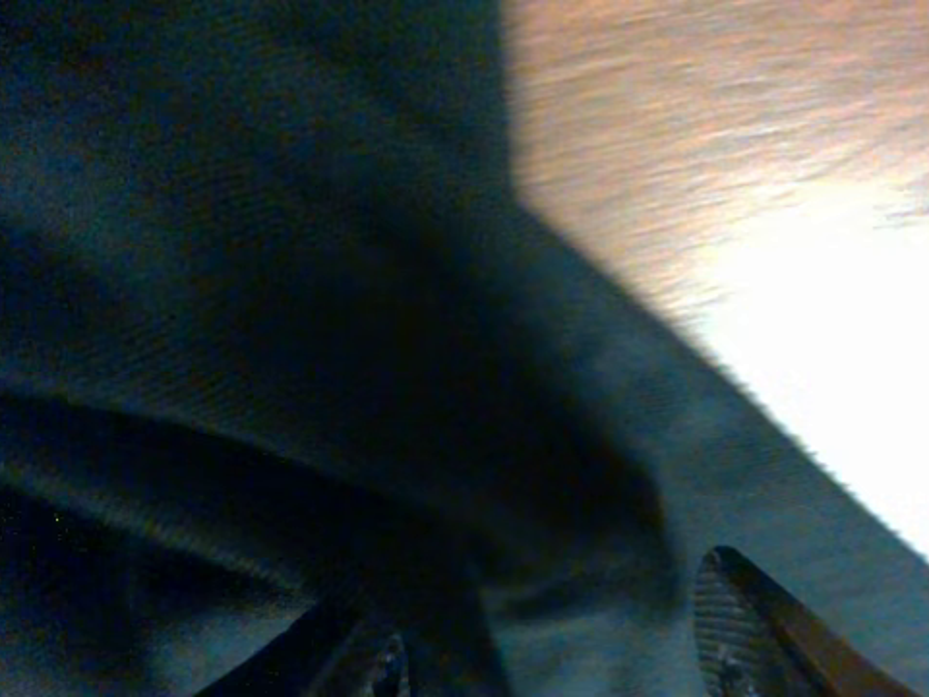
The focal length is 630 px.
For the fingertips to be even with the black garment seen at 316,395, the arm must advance 0.011 m.
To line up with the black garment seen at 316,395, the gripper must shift left.
